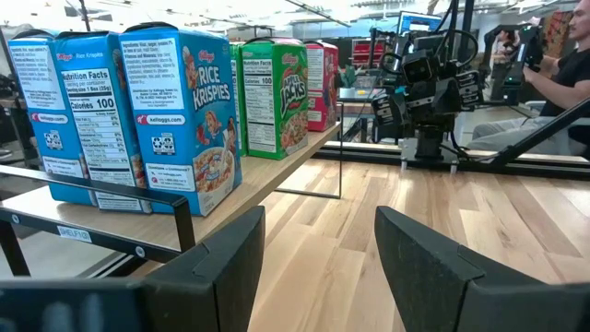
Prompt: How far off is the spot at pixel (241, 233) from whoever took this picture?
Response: 0.081 m

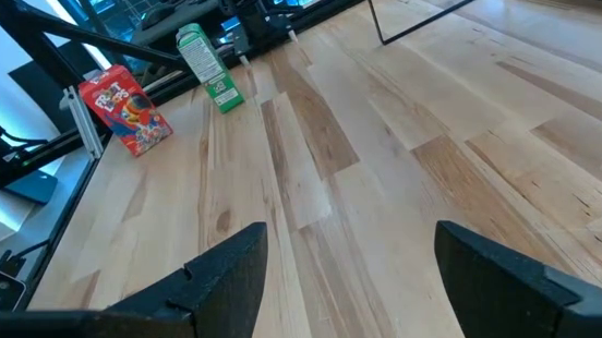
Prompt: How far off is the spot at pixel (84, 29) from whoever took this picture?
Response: 0.660 m

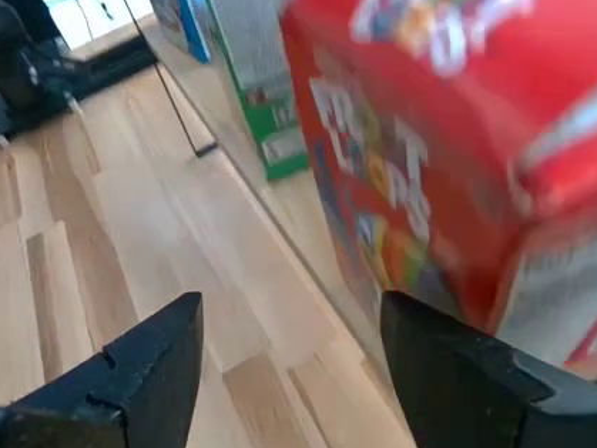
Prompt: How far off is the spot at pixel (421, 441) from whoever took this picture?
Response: 0.088 m

